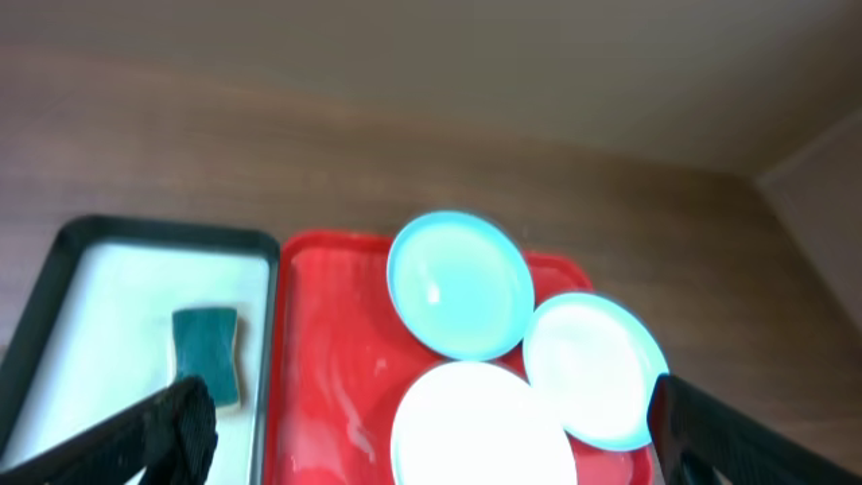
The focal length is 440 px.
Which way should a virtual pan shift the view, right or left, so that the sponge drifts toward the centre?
left
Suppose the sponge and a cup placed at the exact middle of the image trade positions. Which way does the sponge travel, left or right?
right
